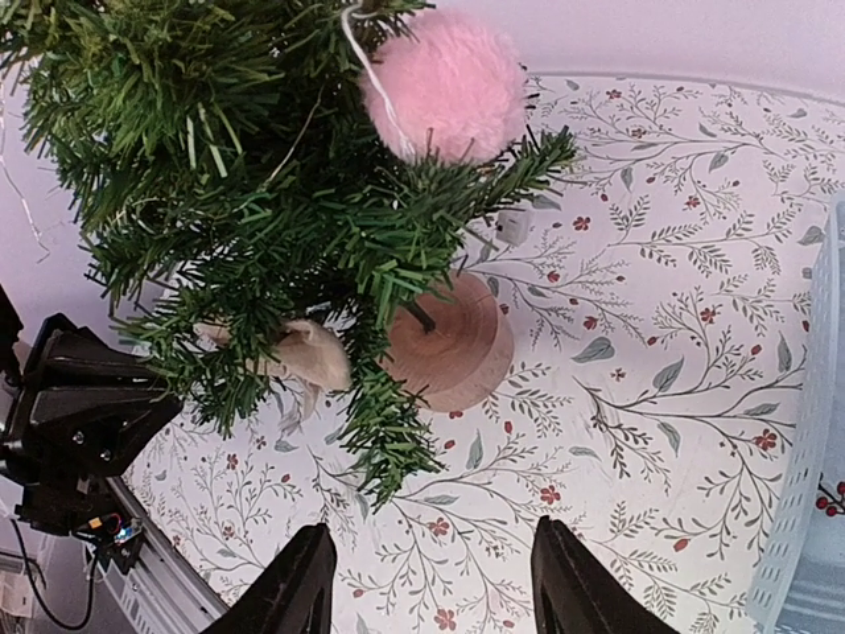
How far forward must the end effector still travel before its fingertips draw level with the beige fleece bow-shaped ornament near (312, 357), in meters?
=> 0.117
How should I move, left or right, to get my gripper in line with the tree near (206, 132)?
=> left
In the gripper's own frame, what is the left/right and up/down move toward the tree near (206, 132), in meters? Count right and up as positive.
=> (-0.058, 0.087)
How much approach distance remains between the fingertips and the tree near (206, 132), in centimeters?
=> 5.1
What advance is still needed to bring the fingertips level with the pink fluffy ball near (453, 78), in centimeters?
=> 8.3
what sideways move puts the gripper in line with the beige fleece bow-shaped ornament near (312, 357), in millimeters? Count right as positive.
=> -54
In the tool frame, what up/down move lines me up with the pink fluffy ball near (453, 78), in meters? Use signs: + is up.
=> 0.099
